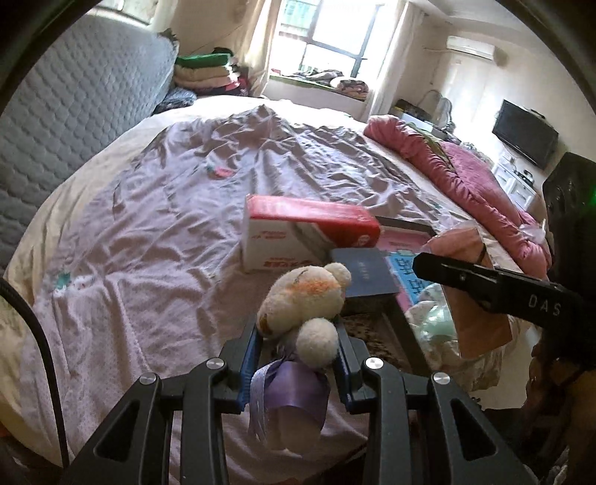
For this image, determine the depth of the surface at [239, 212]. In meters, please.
About 0.377 m.
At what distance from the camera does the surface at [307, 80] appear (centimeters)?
About 245.2 cm.
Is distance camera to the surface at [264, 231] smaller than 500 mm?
Yes.
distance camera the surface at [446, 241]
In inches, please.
About 5.2 in.
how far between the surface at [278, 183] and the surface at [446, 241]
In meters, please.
About 0.393 m.
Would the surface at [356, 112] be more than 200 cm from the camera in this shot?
Yes.
